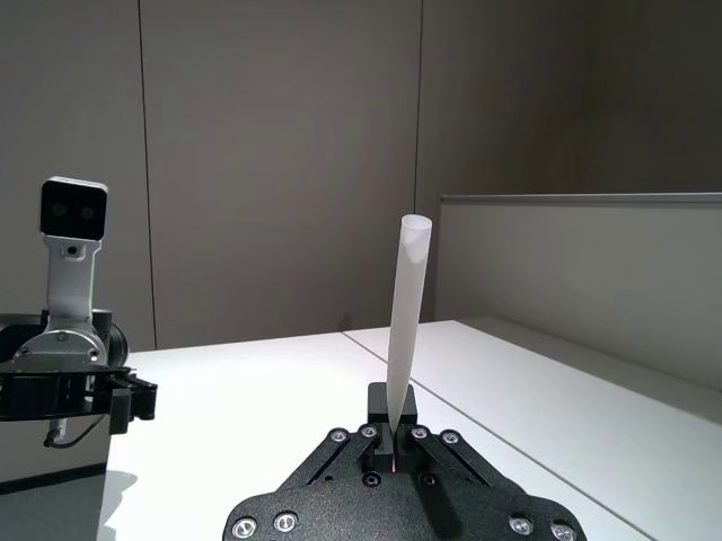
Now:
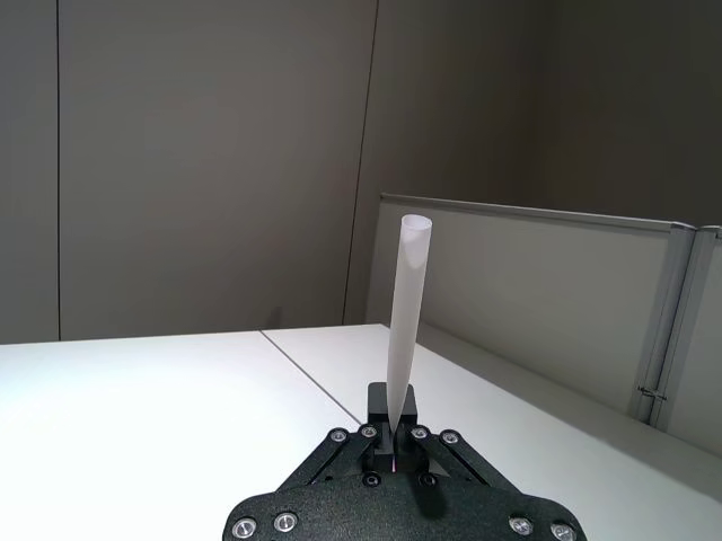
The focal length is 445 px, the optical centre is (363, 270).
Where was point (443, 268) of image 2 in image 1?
[511, 260]
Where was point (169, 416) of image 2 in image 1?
[279, 399]
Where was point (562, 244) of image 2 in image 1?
[634, 224]
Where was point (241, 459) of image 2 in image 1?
hidden
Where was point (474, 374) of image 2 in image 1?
[554, 357]
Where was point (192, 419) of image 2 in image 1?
[299, 401]
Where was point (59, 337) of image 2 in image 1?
[157, 345]
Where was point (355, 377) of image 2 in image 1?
[438, 363]
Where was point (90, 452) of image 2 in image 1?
[221, 427]
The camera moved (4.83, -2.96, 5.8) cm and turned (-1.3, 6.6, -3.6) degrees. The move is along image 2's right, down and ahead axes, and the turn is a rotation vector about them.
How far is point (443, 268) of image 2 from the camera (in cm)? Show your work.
Same point in image 1: (511, 260)
Lens distortion: small
Corrected for the turn = (511, 260) rotated by (1.3, -6.6, 3.6) degrees = (457, 258)
Disparity in x = 457 - 443 = 14 px
Pixels from centre = 457 - 363 = 94 px
Depth = (focal length * move right - pixels from centre * move ahead) / disparity = (445 * 4.83 - 94 * 5.8) / 14 = (2149.35 - 545.2) / 14 = 1604.15 / 14 = 114.6 cm
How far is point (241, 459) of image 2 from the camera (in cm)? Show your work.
Same point in image 1: hidden, so can't triangulate
Estimated depth: about 53.2 cm
